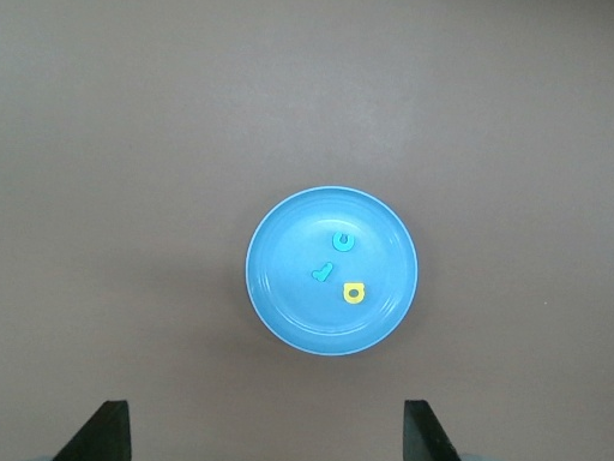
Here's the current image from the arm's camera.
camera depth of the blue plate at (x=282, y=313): 55 cm
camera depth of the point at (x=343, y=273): 55 cm
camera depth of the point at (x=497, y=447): 57 cm
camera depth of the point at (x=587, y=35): 53 cm
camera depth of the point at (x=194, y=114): 54 cm
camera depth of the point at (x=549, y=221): 55 cm
